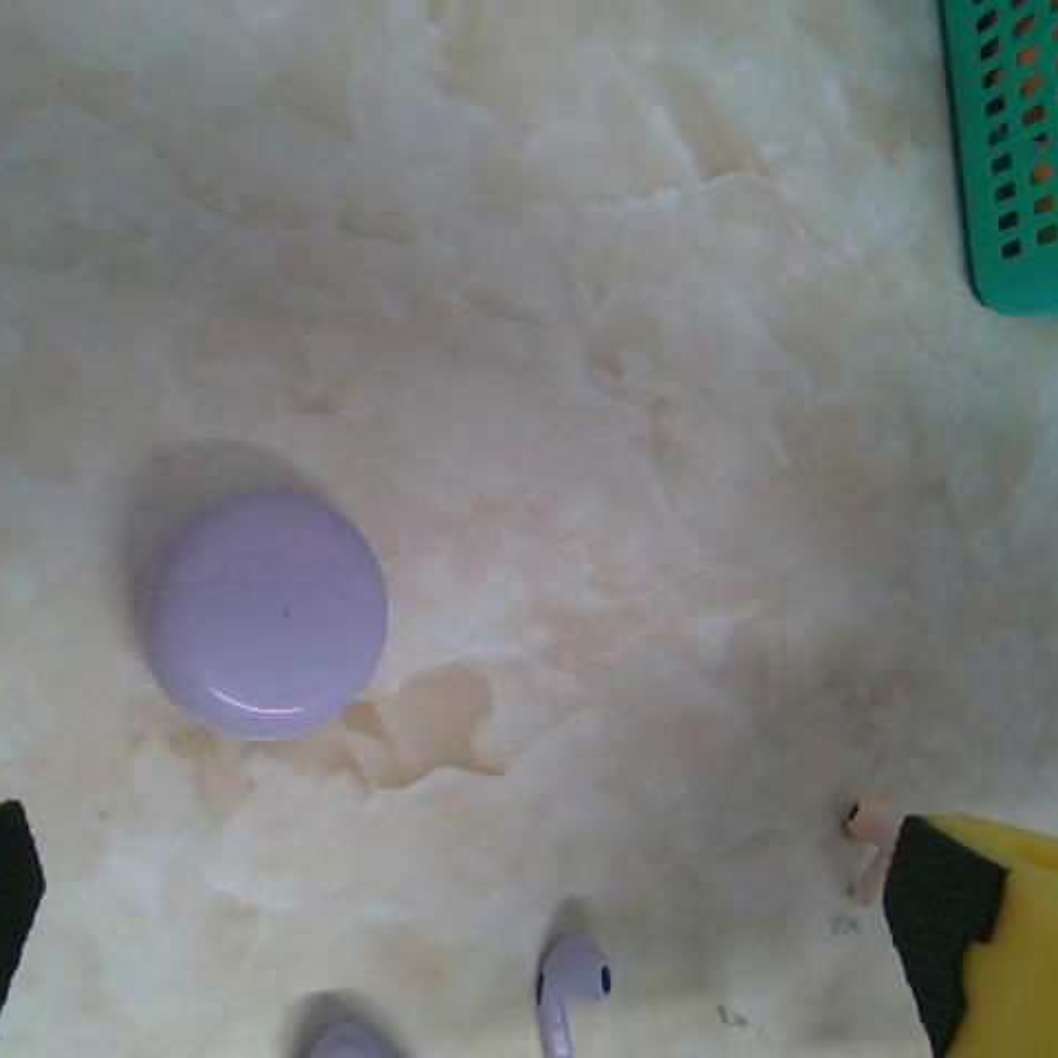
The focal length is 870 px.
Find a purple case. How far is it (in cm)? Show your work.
Position in the image: (263, 613)
Endpoints: (258, 491), (273, 740)
Span in pixels = sqrt((273 - 258)^2 + (740 - 491)^2) = 249 px
Physical span ≈ 4.8 cm
Depth = focal length * physical span / span in pixels = 870 * 4.8 / 249 = 16.8 cm
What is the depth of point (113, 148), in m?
0.176
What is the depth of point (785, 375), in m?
0.273
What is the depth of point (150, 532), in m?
0.174
